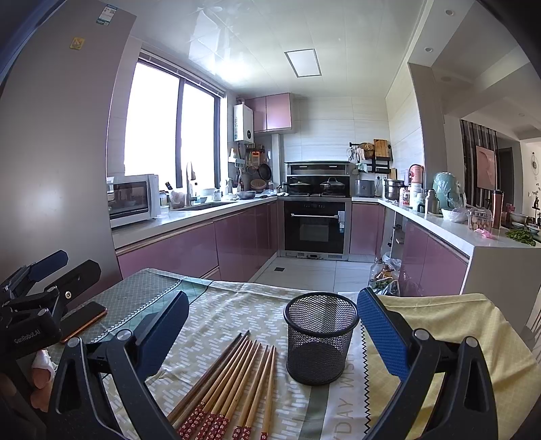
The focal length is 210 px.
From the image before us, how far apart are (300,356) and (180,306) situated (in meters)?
0.172

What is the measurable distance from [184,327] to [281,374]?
19.5 cm

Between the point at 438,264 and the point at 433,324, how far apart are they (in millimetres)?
594

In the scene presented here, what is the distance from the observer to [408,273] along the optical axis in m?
1.097

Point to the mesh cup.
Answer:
(320,342)

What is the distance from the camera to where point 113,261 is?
21.28 inches

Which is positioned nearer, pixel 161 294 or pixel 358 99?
pixel 161 294

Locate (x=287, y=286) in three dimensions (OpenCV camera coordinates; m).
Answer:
(0.156, 0.504, 1.946)

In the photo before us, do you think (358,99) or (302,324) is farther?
(358,99)

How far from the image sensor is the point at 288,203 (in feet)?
8.247

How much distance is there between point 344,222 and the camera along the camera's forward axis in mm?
2352

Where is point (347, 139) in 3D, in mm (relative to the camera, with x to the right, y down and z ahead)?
(1084, -1335, 2587)

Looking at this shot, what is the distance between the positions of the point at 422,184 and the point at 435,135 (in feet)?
1.592

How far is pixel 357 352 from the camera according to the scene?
25.4 cm

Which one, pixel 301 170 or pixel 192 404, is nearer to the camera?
pixel 192 404

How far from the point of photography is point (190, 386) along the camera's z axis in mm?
201

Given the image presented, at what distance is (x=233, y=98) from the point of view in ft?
7.691

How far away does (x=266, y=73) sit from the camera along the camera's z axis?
1884mm
